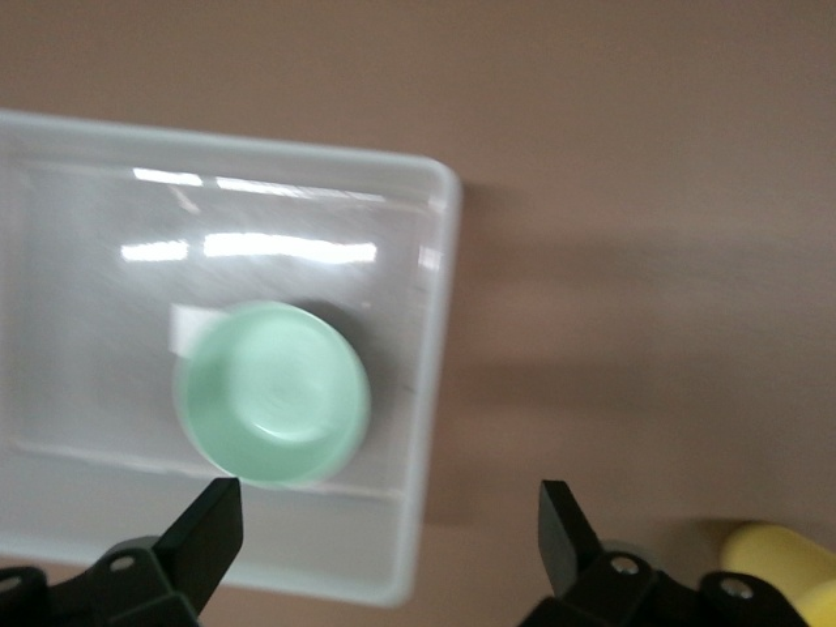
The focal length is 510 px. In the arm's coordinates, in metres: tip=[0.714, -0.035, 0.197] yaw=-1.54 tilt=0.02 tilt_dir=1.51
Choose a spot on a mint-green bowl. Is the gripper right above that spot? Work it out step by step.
Mint-green bowl: pixel (271, 385)
Going straight down, the gripper lands at: (414, 383)
Gap right in the picture ≈ -0.103 m
Gap up in the picture ≈ -0.001 m
Picture right, in the arm's axes = (cos(yaw), sin(yaw)) = (cos(-1.54), sin(-1.54)) = (0.031, -1.000)
Picture up, in the arm's axes = (-sin(yaw), cos(yaw)) = (1.000, 0.031)
Move = gap right × picture right + gap up × picture up = -0.103 × (0.031, -1.000) + (-0.001) × (1.000, 0.031) = (-0.004, 0.103) m
New position = tip + move = (0.714, -0.035) + (-0.004, 0.103) = (0.710, 0.068) m
Distance to move = √((-0.004)² + 0.103²) = 0.103 m
Lined up (within 0.02 m)? 0.103 ≥ 0.02, so no
